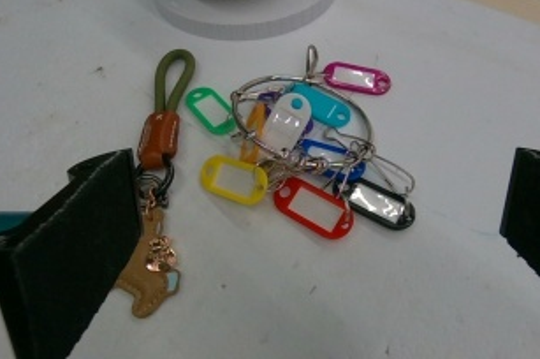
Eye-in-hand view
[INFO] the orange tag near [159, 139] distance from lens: 232mm
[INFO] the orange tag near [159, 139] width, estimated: 22mm
